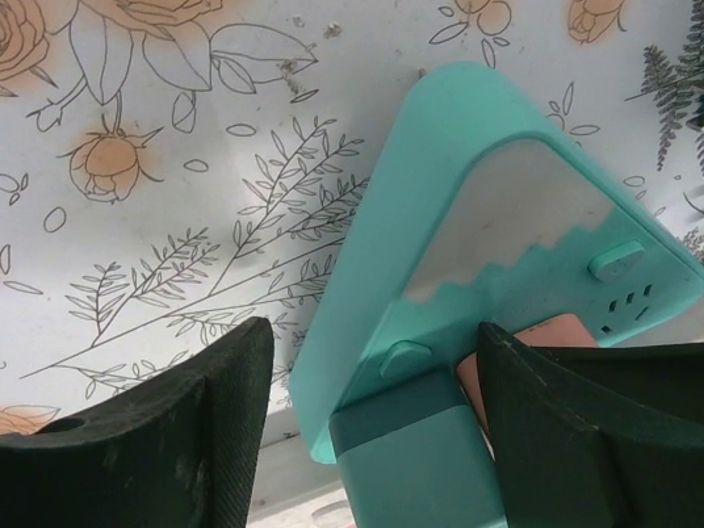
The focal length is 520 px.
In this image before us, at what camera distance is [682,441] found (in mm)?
60

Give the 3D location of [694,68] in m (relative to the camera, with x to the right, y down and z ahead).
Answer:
(0.112, -0.064, 0.163)

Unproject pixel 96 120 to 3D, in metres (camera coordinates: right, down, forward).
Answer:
(-0.062, -0.035, 0.127)

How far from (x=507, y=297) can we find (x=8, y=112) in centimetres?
13.2

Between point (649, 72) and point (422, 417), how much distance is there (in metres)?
0.129

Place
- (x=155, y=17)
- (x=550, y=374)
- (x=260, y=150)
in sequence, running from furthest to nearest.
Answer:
1. (x=260, y=150)
2. (x=155, y=17)
3. (x=550, y=374)

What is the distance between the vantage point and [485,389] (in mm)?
131

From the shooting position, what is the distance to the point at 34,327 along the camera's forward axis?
15.6 cm

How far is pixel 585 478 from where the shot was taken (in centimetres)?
6.8

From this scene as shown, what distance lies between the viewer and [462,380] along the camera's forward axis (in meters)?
0.152

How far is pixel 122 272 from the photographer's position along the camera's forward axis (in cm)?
15.3

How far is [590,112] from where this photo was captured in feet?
0.533

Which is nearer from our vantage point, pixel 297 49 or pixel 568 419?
pixel 568 419

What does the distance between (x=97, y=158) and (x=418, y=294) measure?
0.290 ft

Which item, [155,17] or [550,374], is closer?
[550,374]

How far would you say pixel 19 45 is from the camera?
0.114 metres

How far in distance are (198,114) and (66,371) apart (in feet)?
0.317

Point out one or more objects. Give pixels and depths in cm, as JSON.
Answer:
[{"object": "teal plug", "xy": [419, 487], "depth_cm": 13.6}, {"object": "teal wedge-shaped socket", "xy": [505, 225], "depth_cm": 12.0}]
